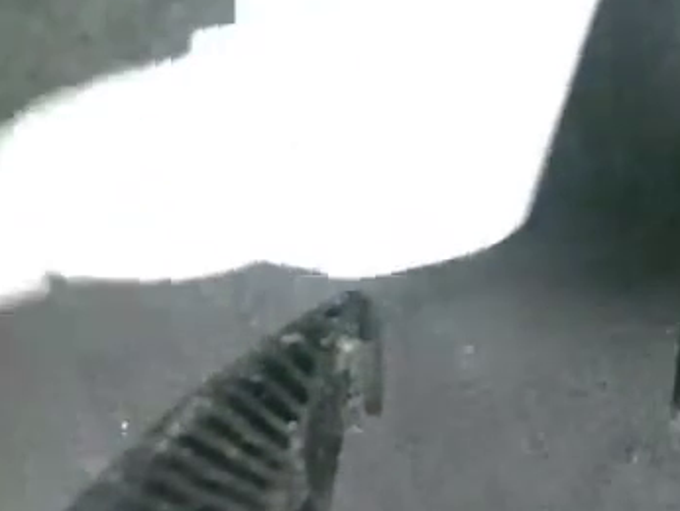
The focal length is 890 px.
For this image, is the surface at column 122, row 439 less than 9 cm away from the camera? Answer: Nope
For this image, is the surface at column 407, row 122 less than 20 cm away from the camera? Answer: Yep
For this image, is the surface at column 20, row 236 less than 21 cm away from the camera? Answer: Yep
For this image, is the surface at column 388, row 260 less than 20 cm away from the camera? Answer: Yep
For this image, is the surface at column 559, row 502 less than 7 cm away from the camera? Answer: Nope
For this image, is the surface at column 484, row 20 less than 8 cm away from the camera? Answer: Nope
